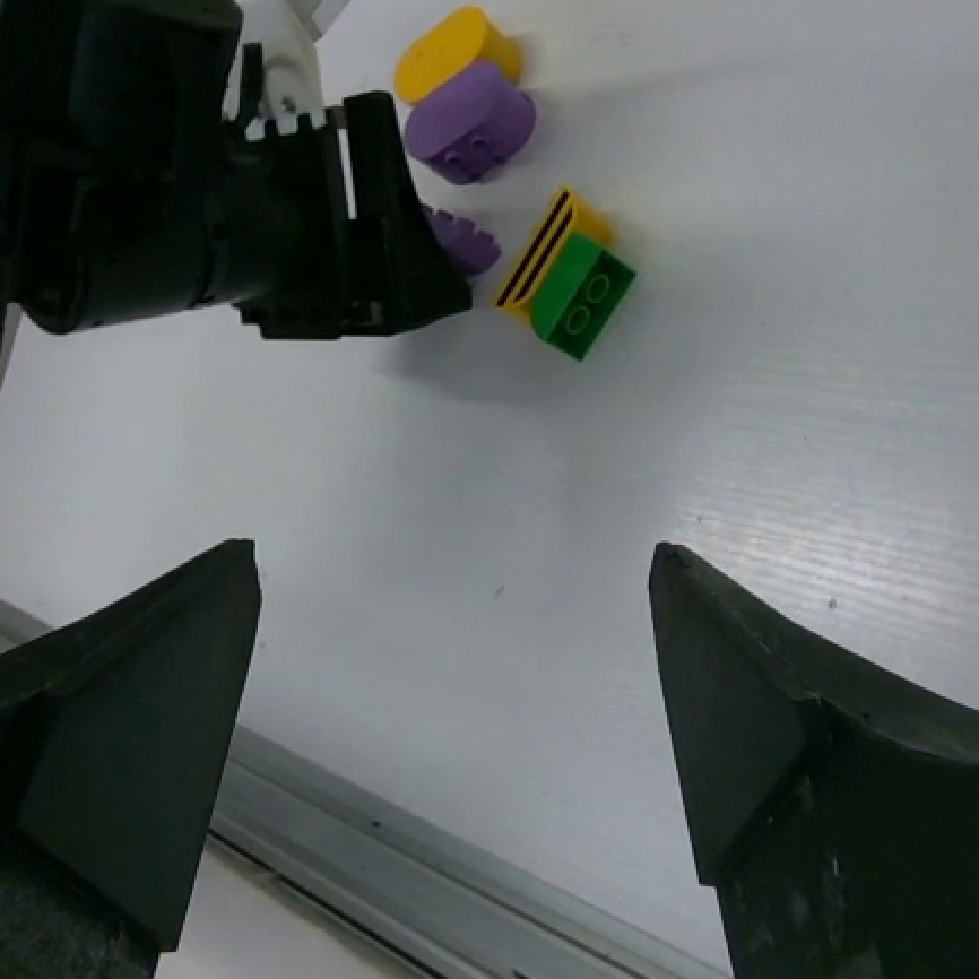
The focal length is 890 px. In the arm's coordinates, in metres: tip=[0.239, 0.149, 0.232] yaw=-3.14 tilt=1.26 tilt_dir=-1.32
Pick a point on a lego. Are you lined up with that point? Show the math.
Lego: pixel (462, 41)
Going straight down, the gripper lands at: (841, 649)
Error right in the image ≈ -0.140 m
Error up in the image ≈ 0.304 m
Image right, in the arm's axes = (cos(yaw), sin(yaw)) = (cos(-3.14), sin(-3.14)) = (-1.000, -0.002)
Image up, in the arm's axes = (-sin(yaw), cos(yaw)) = (0.002, -1.000)
Move = error right × image right + error up × image up = -0.140 × (-1.000, -0.002) + 0.304 × (0.002, -1.000) = (0.141, -0.304) m
New position = tip + move = (0.239, 0.149) + (0.141, -0.304) = (0.380, -0.155) m
Length of the move = √(0.141² + (-0.304)²) = 0.335 m
Lined up (within 0.02 m)? 0.335 ≥ 0.02, so no
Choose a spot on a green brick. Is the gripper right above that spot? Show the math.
Green brick: pixel (584, 286)
Going straight down, the gripper lands at: (841, 649)
Error right in the image ≈ -0.081 m
Error up in the image ≈ 0.153 m
Image right, in the arm's axes = (cos(yaw), sin(yaw)) = (cos(-3.14), sin(-3.14)) = (-1.000, -0.002)
Image up, in the arm's axes = (-sin(yaw), cos(yaw)) = (0.002, -1.000)
Move = error right × image right + error up × image up = -0.081 × (-1.000, -0.002) + 0.153 × (0.002, -1.000) = (0.081, -0.153) m
New position = tip + move = (0.239, 0.149) + (0.081, -0.153) = (0.320, -0.004) m
Length of the move = √(0.081² + (-0.153)²) = 0.173 m
Lined up (within 0.02 m)? 0.173 ≥ 0.02, so no
